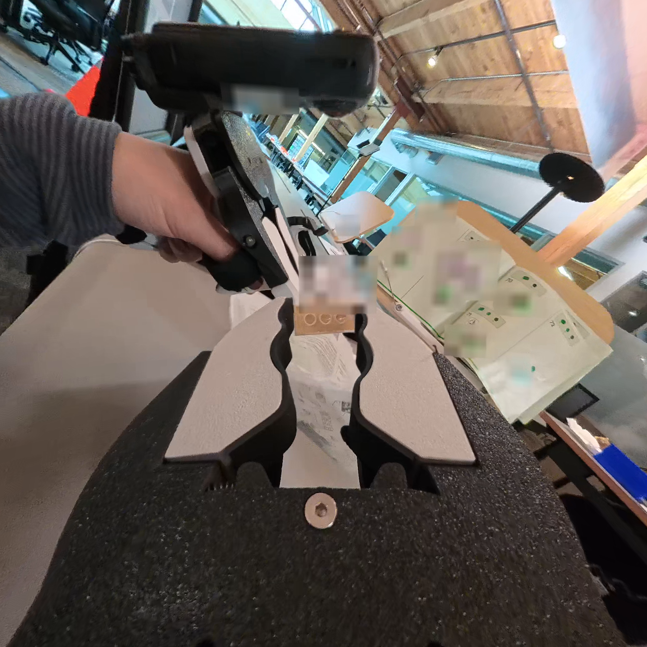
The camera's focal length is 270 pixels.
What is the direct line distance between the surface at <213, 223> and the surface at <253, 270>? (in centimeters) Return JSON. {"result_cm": 3.5}
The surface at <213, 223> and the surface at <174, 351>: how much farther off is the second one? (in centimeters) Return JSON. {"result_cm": 14.2}
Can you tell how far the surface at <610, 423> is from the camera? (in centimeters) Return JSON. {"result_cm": 277.6}
